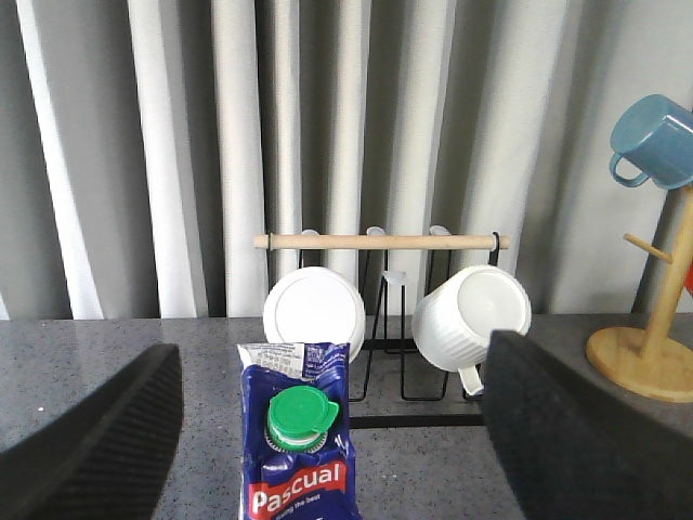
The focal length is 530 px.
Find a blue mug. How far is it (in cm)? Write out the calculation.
Location: (653, 134)
Endpoints: (651, 95), (651, 177)
Size in pixels = 177 - 95 = 82 px
True size ~ 7.9 cm
Distance from the camera = focal length * true size / size in pixels = 530 * 7.9 / 82 = 51.1 cm
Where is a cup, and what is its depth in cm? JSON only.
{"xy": [482, 300], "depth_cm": 45.6}
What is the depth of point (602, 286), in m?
0.72
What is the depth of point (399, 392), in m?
0.56
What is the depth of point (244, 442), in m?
0.26
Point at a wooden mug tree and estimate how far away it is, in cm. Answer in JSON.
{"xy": [641, 360], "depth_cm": 61.7}
